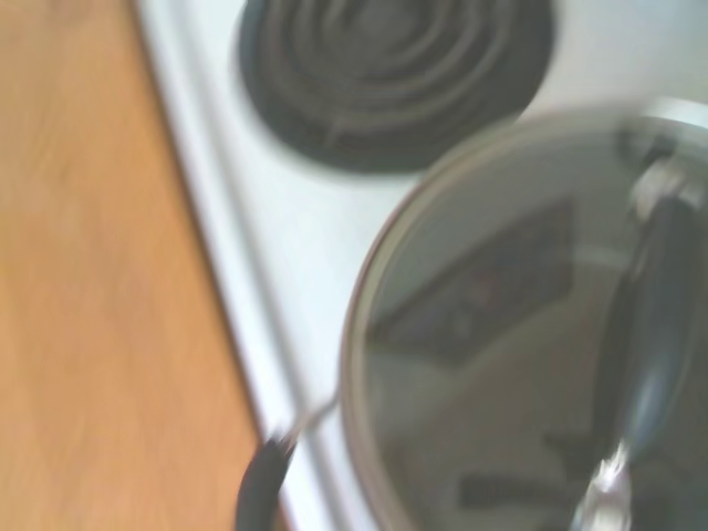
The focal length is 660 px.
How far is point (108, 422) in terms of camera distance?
322mm

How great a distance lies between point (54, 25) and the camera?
1.310 ft

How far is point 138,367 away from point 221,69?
17.4 centimetres

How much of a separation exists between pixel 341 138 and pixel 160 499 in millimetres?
200

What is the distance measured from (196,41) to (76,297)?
163 mm

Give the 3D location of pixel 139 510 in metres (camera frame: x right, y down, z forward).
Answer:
(-0.103, 0.111, 0.308)

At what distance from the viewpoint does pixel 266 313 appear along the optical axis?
331 mm

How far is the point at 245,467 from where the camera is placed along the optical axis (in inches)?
12.14

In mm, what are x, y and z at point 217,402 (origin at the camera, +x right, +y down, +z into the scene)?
(-70, 64, 320)

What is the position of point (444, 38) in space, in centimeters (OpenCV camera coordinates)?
(4.4, -12.5, 36.2)

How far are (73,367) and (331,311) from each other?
13.1 cm

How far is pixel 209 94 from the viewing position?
1.243 feet

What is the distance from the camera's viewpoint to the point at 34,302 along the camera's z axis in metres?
0.345

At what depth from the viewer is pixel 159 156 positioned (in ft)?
1.202

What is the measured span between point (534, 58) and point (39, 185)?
0.910 feet

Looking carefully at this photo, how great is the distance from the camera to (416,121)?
350 mm

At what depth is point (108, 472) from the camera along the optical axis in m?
0.314

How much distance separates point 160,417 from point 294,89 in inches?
7.46
